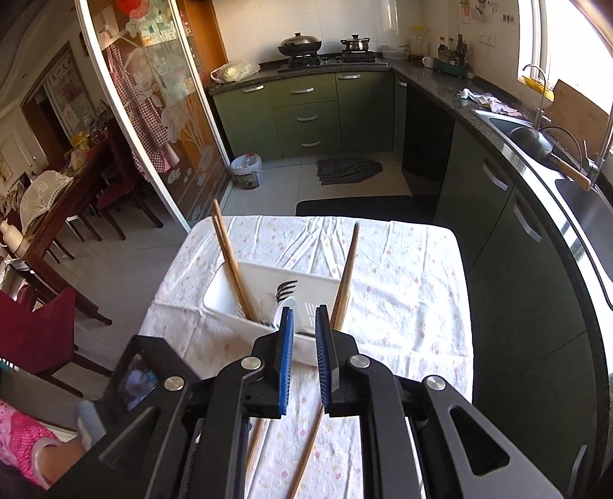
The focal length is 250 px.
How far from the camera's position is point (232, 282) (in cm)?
26.8

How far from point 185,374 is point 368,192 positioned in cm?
165.1

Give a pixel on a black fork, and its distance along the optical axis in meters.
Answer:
[285,290], 0.253 meters

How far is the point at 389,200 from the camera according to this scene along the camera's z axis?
1539mm

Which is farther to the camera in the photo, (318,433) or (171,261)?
(171,261)

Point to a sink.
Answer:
(584, 204)

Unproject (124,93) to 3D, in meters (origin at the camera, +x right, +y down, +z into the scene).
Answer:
(-0.792, -0.696, 0.697)

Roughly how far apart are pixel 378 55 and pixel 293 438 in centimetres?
236.8

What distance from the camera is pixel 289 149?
1840 mm

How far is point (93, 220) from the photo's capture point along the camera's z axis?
7.076ft

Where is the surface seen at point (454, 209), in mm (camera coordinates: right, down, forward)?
(602, -165, 863)

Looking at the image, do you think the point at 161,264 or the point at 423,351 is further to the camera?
the point at 161,264

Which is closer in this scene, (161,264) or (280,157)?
(161,264)

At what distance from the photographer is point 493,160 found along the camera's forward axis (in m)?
0.53

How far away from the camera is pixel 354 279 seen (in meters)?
0.41

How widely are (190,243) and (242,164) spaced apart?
1.49 m

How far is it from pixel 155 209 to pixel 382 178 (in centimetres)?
195.4

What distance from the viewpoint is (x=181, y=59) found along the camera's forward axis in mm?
1057

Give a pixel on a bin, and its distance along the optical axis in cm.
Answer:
(247,170), 172.3 cm

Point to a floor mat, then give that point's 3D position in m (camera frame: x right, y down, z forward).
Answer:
[349, 170], at (0.336, -0.610, 1.819)

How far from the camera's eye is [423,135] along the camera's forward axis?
3.553 ft
